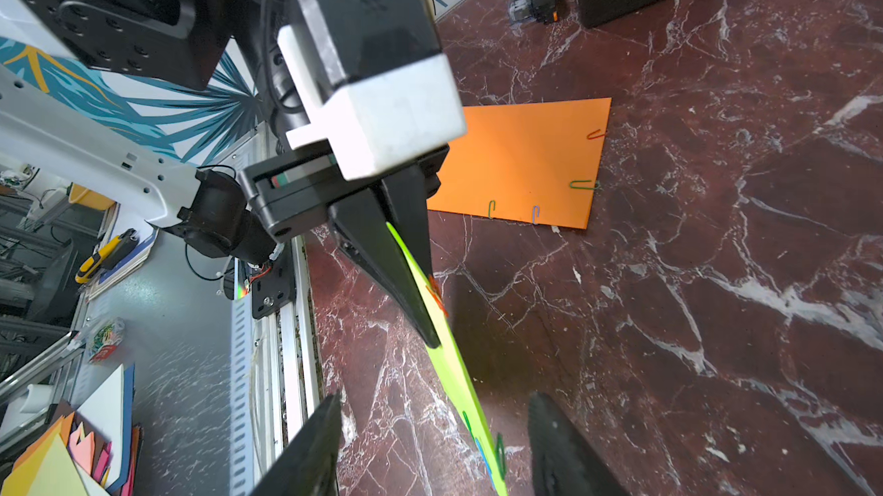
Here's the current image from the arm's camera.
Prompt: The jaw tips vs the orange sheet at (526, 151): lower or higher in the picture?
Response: In the picture, the jaw tips appear lower than the orange sheet at (526, 151).

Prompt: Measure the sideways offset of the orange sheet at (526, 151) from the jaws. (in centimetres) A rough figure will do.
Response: About 11 cm to the right, I think.

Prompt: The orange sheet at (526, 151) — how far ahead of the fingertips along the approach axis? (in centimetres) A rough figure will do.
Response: Approximately 32 cm.

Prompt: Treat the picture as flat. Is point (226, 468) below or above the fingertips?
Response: In the picture, point (226, 468) is below the fingertips.

